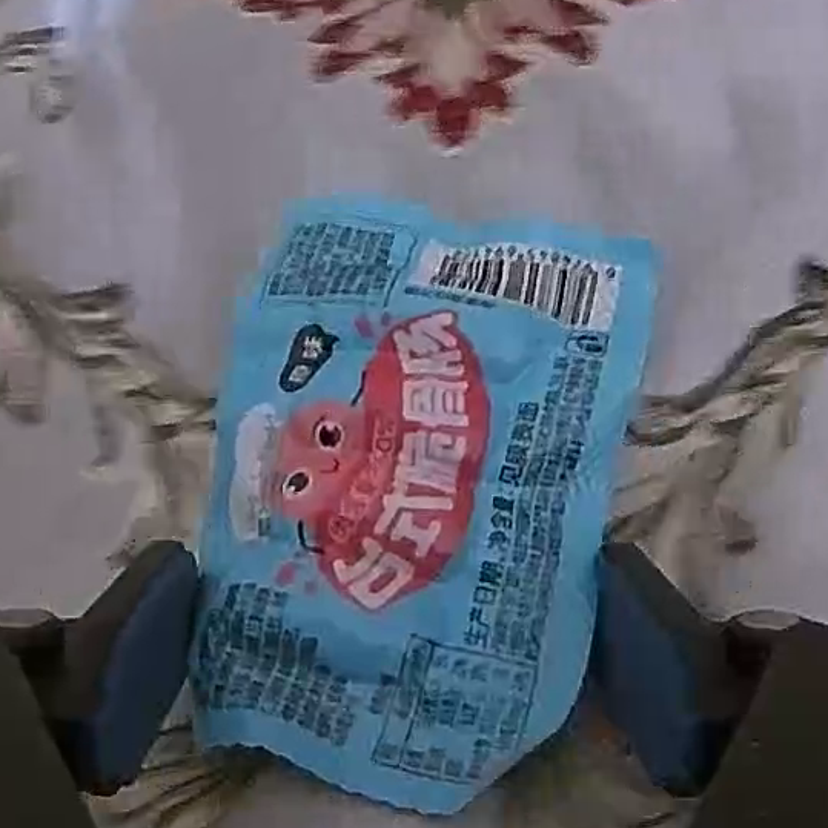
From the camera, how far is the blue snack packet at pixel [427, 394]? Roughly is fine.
Approx. 6 inches

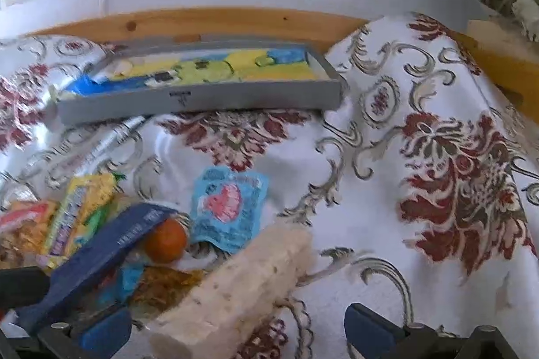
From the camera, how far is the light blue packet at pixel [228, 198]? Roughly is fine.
Approx. 11 inches

